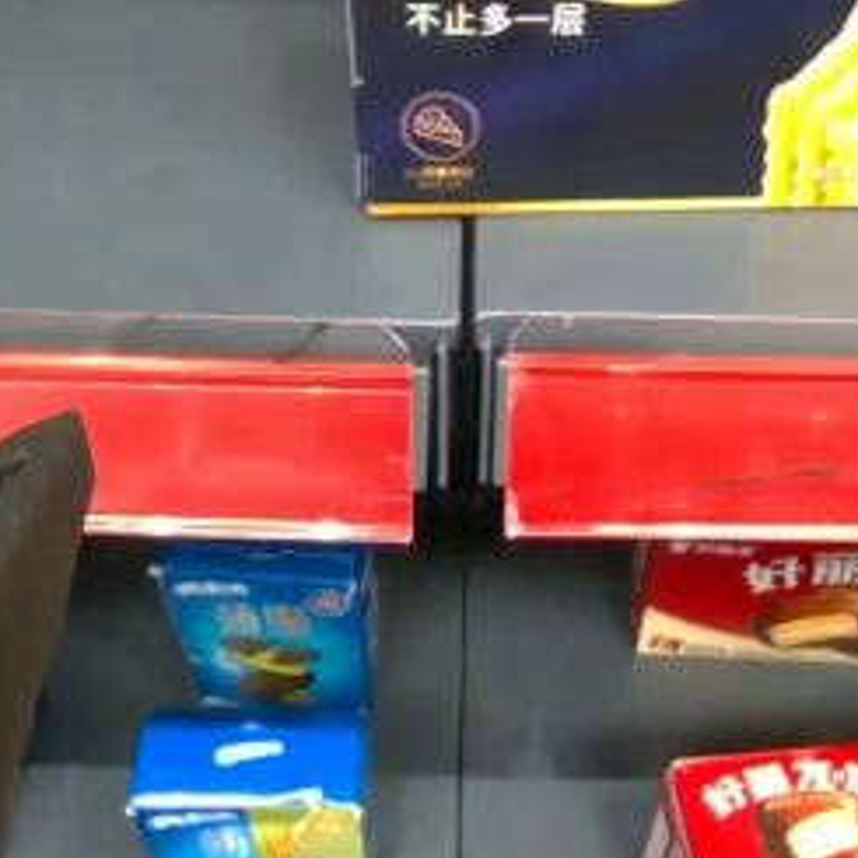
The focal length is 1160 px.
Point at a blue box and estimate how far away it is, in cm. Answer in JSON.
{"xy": [271, 600], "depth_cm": 57.6}
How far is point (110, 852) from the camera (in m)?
0.606
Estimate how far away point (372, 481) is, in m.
0.259
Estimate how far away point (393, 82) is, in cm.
24.5
